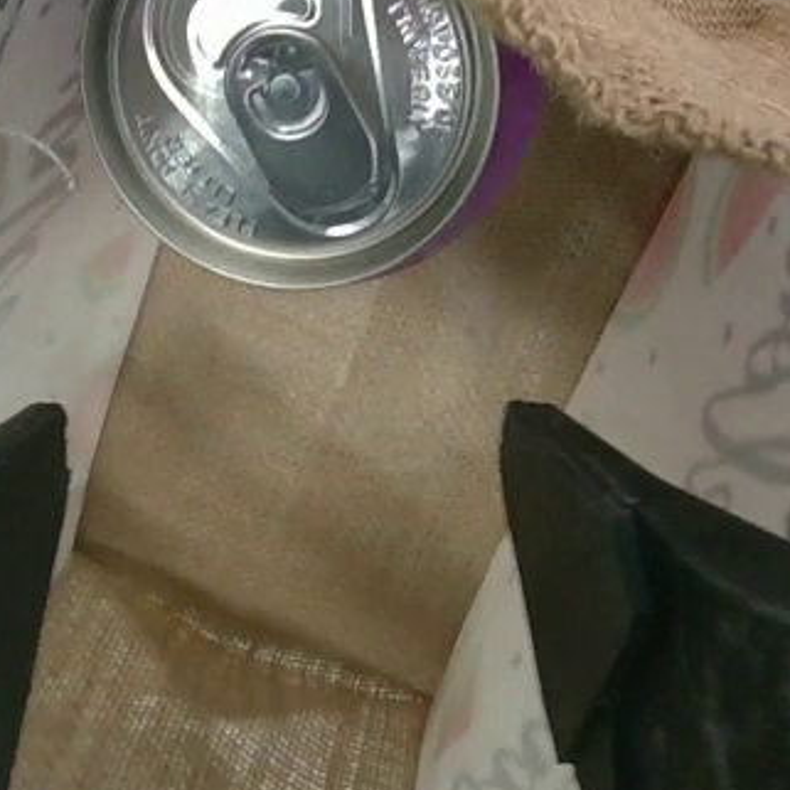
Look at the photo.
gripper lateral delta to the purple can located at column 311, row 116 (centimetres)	right by 0.5
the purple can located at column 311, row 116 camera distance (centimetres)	12.3
